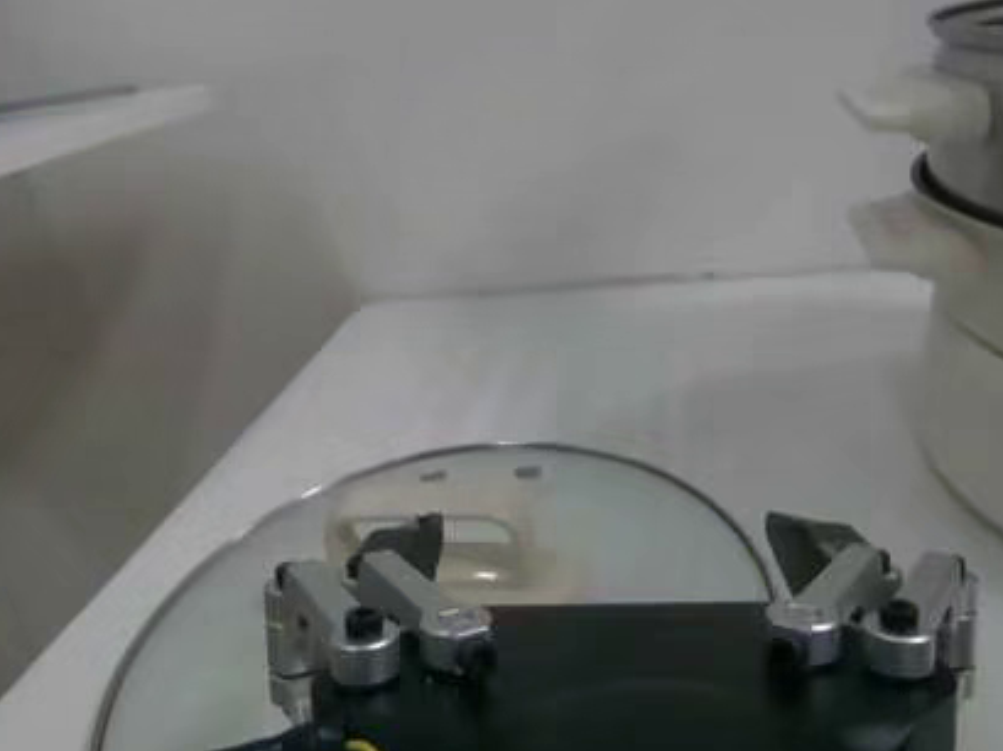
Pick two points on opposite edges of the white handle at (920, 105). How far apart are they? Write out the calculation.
Physical size ≈ 5.6 cm
Edges: (844, 105), (989, 105)
Apparent size = 989 - 844 = 145 px
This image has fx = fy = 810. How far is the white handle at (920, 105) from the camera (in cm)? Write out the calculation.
Distance from the camera = focal length · physical size / apparent size = 810 · 5.6 / 145 = 31.3 cm
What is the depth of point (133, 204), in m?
0.738
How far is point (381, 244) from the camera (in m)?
0.728
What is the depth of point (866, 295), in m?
0.636
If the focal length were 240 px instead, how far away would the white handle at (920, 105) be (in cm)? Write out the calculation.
Distance from the camera = focal length · physical size / apparent size = 240 · 5.6 / 145 = 9.3 cm
